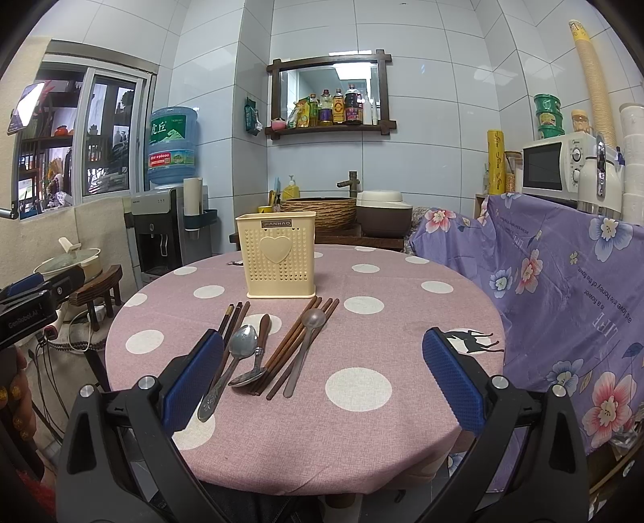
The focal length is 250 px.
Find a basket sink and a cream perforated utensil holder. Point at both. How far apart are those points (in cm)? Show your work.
Basket sink: at (322, 209), depth ~ 103.6 cm
Cream perforated utensil holder: at (279, 258), depth ~ 43.6 cm
Offset across the image ~ 22.2 cm
Depth offset = 103.6 - 43.6 = 60.0 cm
Total distance = sqrt(offset across the image**2 + depth offset**2) = sqrt(22.2**2 + 60.0**2) = 64.0 cm
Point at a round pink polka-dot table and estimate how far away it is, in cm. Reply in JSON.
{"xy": [362, 402], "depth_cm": 21.6}
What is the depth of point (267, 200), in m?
1.497
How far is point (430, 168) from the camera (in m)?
1.260
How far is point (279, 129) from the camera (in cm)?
129.1
